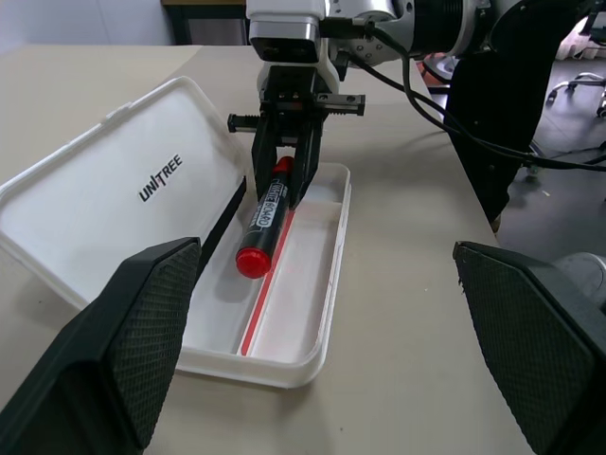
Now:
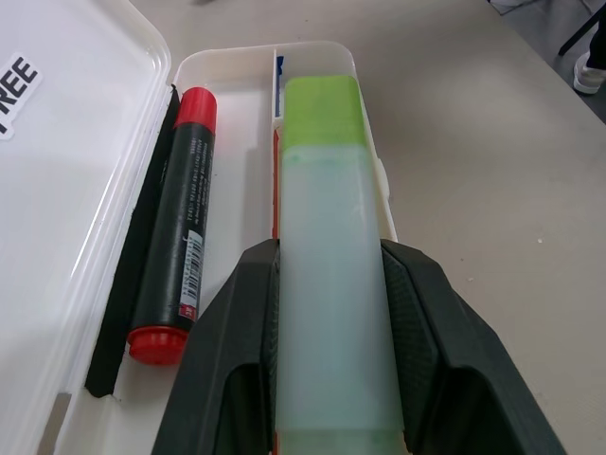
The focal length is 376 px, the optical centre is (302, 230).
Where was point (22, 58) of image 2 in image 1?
[178, 154]
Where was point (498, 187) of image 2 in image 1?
[414, 265]
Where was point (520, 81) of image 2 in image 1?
[459, 209]
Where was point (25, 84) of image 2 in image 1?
[176, 166]
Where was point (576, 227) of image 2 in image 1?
[449, 293]
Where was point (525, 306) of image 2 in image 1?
[400, 324]
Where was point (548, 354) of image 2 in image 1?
[401, 347]
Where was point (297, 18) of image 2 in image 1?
[333, 146]
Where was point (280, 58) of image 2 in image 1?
[312, 170]
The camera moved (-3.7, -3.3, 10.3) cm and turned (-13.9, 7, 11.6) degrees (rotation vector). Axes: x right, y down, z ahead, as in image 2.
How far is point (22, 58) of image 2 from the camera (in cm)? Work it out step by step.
In image 1: (178, 154)
Lens distortion: small
Without the rotation = (178, 154) rotated by (13.9, -7, -11.6) degrees = (88, 82)
Shift in x = 88 - 22 = 66 px
Pixels from centre = 88 - 302 = -214 px
Depth = (focal length * move right - pixels from centre * move ahead) / shift = (376 * (-3.7) - (-214) * 10.3) / 66 = (-1391.2 - (-2204.2)) / 66 = 813 / 66 = 12.3 cm
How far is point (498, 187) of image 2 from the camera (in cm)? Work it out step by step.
In image 1: (414, 265)
Lens distortion: small
Without the rotation = (414, 265) rotated by (13.9, -7, -11.6) degrees = (362, 156)
Shift in x = 362 - 498 = -136 px
Pixels from centre = 362 - 302 = 60 px
Depth = (focal length * move right - pixels from centre * move ahead) / shift = (376 * (-3.7) - 60 * 10.3) / (-136) = (-1391.2 - 618) / (-136) = -2009.2 / (-136) = 14.8 cm
